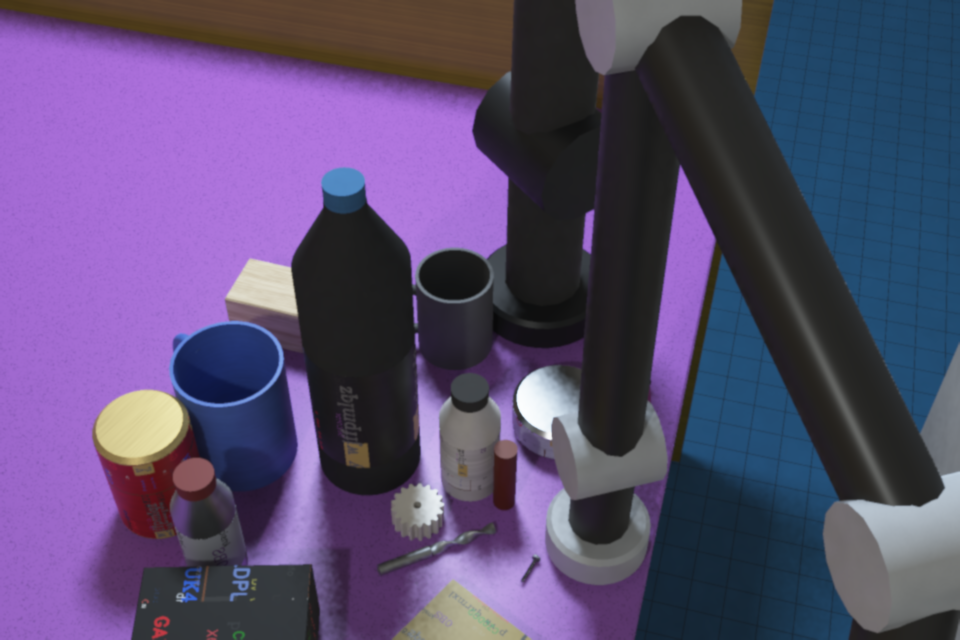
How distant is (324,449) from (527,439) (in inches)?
6.88

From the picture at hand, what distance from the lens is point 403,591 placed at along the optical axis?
992 mm

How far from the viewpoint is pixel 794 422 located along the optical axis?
6.187ft

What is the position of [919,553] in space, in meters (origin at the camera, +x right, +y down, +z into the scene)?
(0.202, 0.107, 0.573)

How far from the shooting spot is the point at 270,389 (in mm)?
988

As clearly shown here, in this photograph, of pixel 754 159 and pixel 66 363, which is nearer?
pixel 754 159

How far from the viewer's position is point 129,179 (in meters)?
1.327

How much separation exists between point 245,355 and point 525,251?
26.2 cm

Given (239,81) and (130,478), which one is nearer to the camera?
(130,478)

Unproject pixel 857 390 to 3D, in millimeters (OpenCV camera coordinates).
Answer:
(181, 34, 597)

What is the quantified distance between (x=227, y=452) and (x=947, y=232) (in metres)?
1.563

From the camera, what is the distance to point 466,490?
3.408 ft

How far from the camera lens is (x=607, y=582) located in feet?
3.249

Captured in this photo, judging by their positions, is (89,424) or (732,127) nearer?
(732,127)

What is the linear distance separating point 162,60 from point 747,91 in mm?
998

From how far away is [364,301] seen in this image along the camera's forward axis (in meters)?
0.883

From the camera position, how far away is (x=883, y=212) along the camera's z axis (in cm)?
220.6
